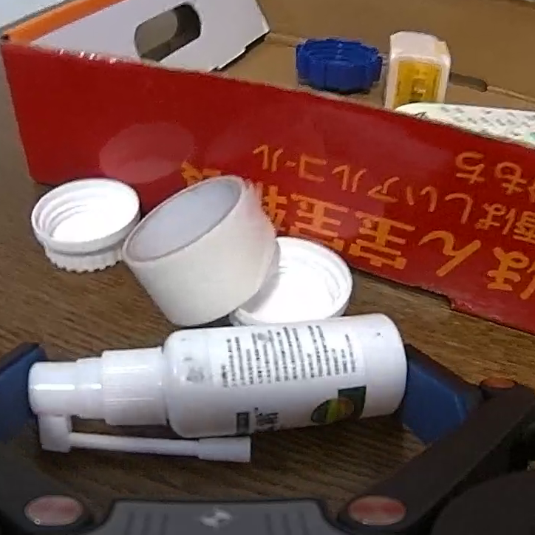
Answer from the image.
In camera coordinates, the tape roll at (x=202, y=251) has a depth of 15.1 centimetres.
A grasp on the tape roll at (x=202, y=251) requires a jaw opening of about 4.2 centimetres.
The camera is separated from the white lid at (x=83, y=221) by 20.0 centimetres.
